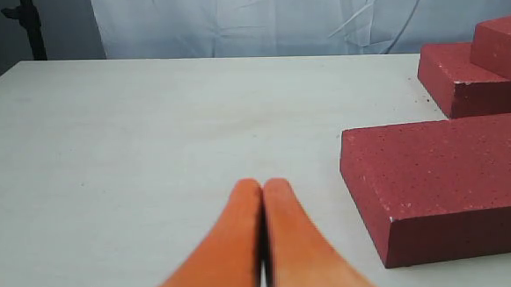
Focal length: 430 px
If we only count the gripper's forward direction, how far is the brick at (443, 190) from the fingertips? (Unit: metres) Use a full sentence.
Along the gripper's pointing direction, the brick at (443, 190) lies ahead of the fingertips by 0.183 metres.

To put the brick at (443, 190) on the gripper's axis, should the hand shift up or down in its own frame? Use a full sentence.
In the gripper's own frame, the vertical direction toward the brick at (443, 190) is down.

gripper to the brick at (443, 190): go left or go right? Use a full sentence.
To bring the tool in line with the brick at (443, 190), nudge it right.

